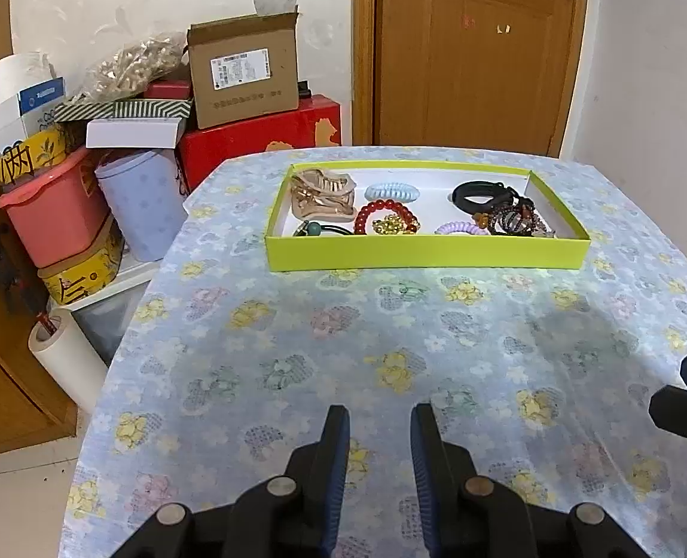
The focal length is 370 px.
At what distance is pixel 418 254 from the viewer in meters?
0.283

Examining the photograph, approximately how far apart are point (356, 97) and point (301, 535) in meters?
1.092

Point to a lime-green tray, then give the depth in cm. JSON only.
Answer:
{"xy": [426, 258], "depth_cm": 28.5}

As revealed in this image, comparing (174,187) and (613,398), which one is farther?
(174,187)

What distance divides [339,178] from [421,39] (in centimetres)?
84.7

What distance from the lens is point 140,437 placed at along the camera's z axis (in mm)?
184

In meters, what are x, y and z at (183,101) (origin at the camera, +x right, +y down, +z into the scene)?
(-0.343, -0.382, 0.663)

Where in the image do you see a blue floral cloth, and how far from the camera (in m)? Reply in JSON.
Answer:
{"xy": [414, 340], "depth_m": 0.234}

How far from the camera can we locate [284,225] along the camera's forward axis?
0.348 metres

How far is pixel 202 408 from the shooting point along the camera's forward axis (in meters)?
0.201

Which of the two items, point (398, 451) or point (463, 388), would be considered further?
point (463, 388)

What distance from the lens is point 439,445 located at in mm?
89

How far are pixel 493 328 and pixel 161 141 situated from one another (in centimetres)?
70.9

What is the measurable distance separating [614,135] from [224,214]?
1.462 metres

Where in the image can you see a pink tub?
(55, 203)

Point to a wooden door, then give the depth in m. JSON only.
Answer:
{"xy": [473, 30], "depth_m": 0.901}

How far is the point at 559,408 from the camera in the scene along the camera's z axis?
0.608 feet

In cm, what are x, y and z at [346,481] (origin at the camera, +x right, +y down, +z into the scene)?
(0.0, 10.1, 16.4)

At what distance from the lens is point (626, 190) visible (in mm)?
1097

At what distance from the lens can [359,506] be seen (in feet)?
0.503

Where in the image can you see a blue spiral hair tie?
(393, 189)

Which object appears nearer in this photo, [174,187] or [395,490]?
[395,490]

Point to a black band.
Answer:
(482,194)
